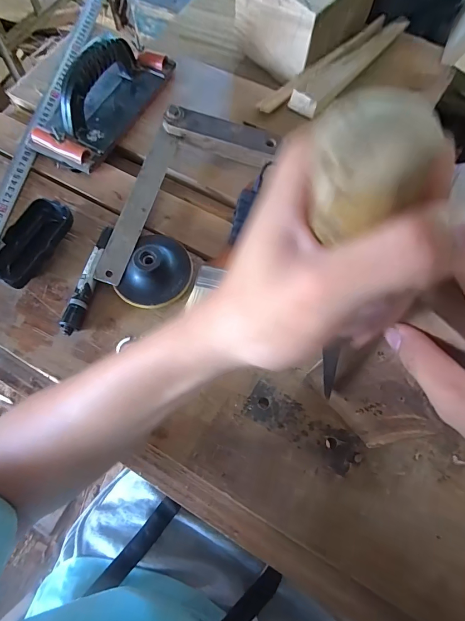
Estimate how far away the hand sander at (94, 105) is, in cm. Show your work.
Endpoints: (148, 51), (58, 163)
True size ≈ 18.4 cm
Apparent size = √((148 - 58)² + (163 - 51)²) = 144 px
Focal length ≈ 350 px
Distance from the camera = focal length · true size / apparent size = 350 · 18.4 / 144 = 44.7 cm
